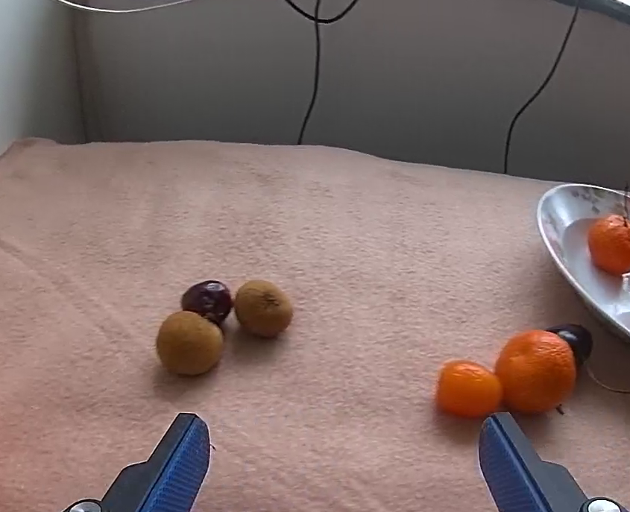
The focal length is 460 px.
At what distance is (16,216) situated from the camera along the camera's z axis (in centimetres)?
26.5

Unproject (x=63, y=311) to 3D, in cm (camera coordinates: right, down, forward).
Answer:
(-12.8, 2.5, 20.5)

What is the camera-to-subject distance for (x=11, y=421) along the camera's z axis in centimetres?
15.3

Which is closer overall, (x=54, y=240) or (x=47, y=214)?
(x=54, y=240)

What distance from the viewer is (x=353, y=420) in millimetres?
176

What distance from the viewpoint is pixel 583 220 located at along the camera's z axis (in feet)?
0.94

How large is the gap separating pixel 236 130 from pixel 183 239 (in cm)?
26.5

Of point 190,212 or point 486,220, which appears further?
point 486,220

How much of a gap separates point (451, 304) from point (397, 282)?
0.103 ft

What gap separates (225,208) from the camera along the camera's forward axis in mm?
284

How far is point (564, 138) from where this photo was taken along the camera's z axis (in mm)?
484

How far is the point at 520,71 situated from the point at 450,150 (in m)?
0.12

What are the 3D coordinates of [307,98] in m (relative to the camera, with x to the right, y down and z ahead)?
(-0.009, -0.167, 0.466)

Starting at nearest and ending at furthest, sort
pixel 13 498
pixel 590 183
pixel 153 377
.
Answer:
pixel 13 498, pixel 153 377, pixel 590 183

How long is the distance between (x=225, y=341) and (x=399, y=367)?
0.262 ft

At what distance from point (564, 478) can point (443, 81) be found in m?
0.45

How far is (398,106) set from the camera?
46.9 centimetres

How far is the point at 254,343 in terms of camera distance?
0.20m

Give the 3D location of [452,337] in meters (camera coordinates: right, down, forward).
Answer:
(0.068, 0.040, 0.216)

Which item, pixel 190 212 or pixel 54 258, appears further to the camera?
pixel 190 212

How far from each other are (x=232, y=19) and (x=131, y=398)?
38.6 centimetres

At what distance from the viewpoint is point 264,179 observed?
0.32m

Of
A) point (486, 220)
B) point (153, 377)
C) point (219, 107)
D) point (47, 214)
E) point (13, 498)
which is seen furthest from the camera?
point (219, 107)
